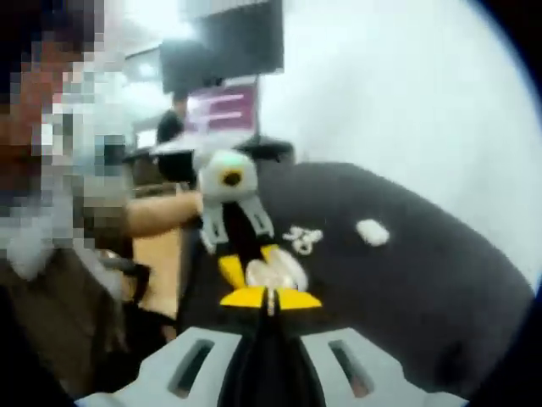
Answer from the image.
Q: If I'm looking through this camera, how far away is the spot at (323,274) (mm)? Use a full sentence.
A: Seen from the camera, the spot at (323,274) lies at a depth of 213 millimeters.
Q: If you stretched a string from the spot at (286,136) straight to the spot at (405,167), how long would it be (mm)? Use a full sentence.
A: The distance from the spot at (286,136) to the spot at (405,167) is 1100 millimeters.
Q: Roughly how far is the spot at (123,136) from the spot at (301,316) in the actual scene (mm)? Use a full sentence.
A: distance from the spot at (123,136) to the spot at (301,316) is roughly 2839 millimeters
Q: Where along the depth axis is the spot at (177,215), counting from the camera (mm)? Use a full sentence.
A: The spot at (177,215) lies at roughly 308 millimeters from the camera.
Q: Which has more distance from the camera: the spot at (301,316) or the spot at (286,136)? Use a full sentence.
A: Of the spot at (286,136) and the spot at (301,316), the one sitting further away is the spot at (286,136).
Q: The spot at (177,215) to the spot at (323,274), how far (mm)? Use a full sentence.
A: A string stretched from the spot at (177,215) to the spot at (323,274) would measure 272 millimeters.
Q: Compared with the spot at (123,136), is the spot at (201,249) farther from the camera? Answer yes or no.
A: No.
